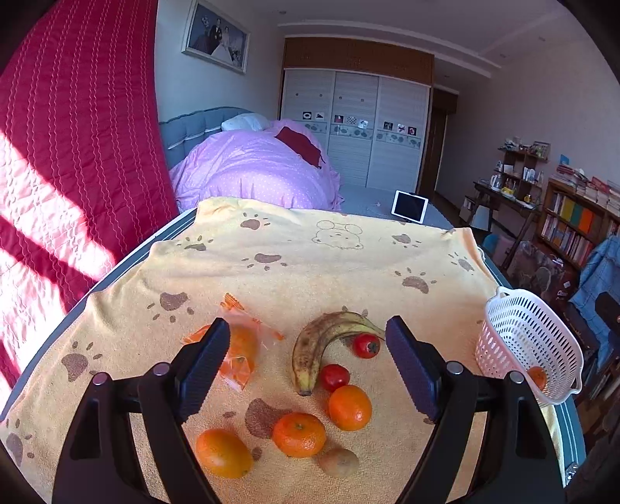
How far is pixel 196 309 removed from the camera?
27.5 cm

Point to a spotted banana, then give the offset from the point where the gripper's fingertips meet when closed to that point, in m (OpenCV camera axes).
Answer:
[321, 344], offset (0.014, 0.054, 0.096)

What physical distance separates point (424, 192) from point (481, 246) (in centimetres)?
256.3

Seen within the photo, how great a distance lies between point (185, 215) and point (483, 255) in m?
0.74

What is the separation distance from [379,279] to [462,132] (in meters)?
4.94

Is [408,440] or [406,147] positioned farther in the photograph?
[406,147]

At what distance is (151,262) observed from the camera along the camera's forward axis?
336 millimetres

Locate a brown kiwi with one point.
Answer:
(339, 462)

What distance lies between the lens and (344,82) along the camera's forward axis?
297.3 centimetres

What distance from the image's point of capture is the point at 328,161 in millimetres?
2219

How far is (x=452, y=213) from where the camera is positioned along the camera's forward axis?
354.8 cm

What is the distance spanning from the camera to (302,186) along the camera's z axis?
1.11m

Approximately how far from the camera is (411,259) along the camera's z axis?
16.23 inches

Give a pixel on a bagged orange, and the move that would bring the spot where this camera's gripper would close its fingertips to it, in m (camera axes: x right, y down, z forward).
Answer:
(242, 349), offset (-0.058, 0.048, 0.065)

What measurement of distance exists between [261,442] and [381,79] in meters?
4.10

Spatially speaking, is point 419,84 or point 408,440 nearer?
point 408,440

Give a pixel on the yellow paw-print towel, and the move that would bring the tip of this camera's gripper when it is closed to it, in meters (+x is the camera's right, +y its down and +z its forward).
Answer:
[310, 264], offset (0.004, -0.022, 0.238)

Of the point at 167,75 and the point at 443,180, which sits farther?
the point at 443,180

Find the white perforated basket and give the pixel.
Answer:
(515, 330)

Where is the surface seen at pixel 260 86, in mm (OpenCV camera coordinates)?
(-619, -2236, 2529)

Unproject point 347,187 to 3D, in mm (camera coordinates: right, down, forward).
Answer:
(431, -750, 2510)

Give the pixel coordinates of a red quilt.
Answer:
[69, 154]

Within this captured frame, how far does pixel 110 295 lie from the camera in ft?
0.85
